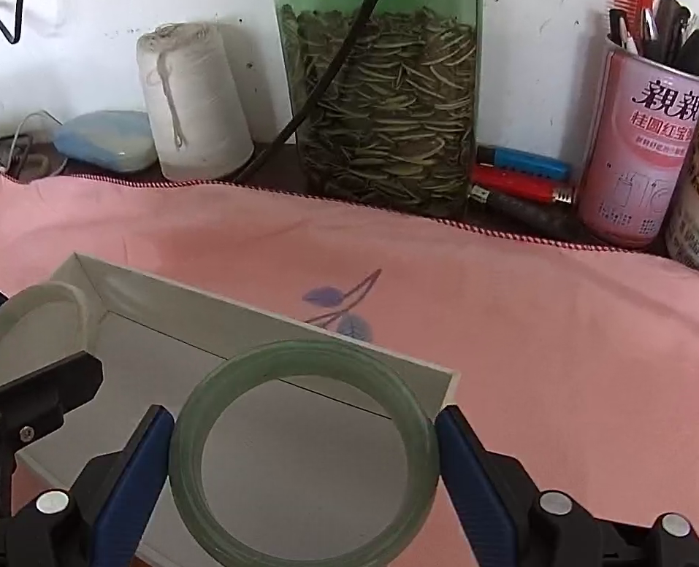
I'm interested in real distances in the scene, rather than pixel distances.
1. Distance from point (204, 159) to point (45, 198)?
Approximately 130 mm.
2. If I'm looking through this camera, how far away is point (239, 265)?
Approximately 228 mm.
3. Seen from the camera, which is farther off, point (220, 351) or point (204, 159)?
Point (204, 159).
